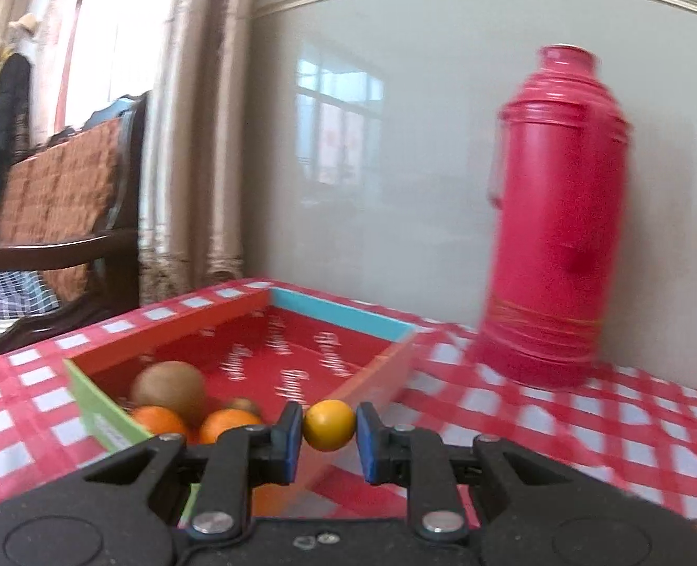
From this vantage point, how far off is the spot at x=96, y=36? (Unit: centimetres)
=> 118.2 cm
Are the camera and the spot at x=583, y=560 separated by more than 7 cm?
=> no
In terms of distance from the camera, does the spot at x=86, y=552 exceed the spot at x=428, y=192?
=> no
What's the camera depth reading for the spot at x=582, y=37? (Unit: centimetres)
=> 38.0 cm
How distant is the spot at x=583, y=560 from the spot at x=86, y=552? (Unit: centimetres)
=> 7.4 cm
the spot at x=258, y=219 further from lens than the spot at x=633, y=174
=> yes
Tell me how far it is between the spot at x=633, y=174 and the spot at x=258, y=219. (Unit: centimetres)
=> 62.3 cm
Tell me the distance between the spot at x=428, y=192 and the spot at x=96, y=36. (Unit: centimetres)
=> 167.2 cm
